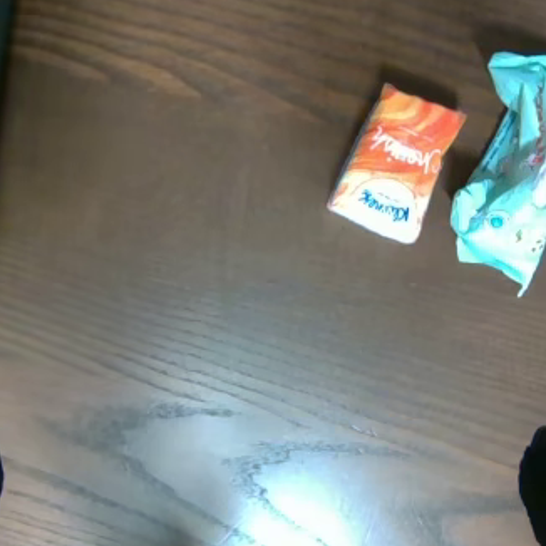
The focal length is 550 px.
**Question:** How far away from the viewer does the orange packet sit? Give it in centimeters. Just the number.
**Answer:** 28.8

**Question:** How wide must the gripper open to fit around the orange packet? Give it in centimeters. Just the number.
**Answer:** 4.7

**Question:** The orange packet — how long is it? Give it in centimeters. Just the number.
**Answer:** 7.3

